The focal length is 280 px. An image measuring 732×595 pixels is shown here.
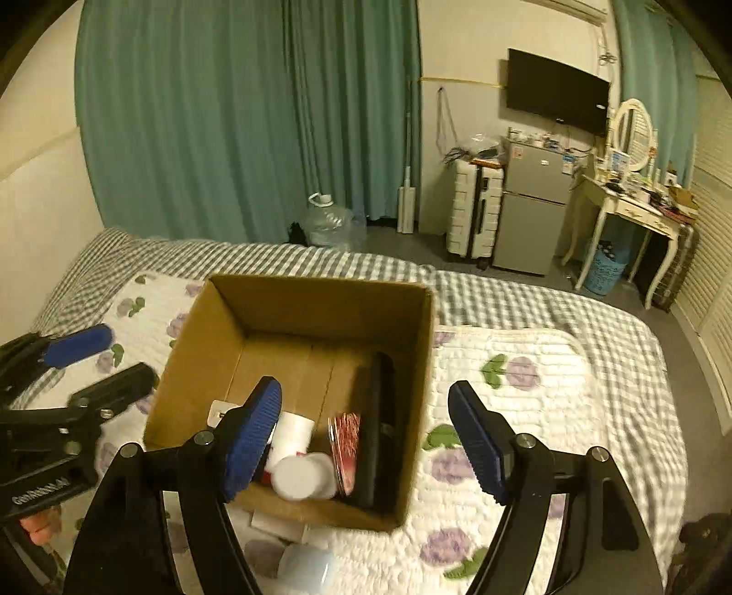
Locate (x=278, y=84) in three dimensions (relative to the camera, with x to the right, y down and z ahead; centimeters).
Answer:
(-59.7, -153.0, 142.5)

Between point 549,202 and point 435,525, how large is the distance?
65.81 inches

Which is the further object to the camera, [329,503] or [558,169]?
[558,169]

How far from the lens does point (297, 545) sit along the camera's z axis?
0.18m

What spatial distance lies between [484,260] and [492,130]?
883 mm

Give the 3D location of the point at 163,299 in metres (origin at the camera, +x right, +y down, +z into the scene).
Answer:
(-0.340, -0.014, 0.386)

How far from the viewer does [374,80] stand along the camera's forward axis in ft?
4.86

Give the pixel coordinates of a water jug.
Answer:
(330, 219)

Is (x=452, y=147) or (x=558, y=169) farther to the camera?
(x=452, y=147)

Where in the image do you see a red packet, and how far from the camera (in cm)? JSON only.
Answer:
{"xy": [343, 439], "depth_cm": 21.8}

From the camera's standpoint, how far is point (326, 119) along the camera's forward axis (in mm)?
1741

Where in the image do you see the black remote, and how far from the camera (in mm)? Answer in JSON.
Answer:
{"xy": [375, 425], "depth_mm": 229}

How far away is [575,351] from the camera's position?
28.0cm

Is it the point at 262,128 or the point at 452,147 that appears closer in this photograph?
the point at 262,128

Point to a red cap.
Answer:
(267, 478)

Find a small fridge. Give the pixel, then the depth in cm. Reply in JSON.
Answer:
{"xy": [530, 214], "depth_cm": 136.4}

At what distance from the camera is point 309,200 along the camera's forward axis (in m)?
1.48

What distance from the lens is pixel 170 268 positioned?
46.5cm

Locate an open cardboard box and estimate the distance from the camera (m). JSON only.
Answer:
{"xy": [316, 300], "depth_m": 0.265}

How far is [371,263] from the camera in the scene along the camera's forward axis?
43.4 cm

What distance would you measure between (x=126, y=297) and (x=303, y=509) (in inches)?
19.22

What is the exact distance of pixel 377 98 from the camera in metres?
1.58

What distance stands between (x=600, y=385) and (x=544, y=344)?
0.10 meters
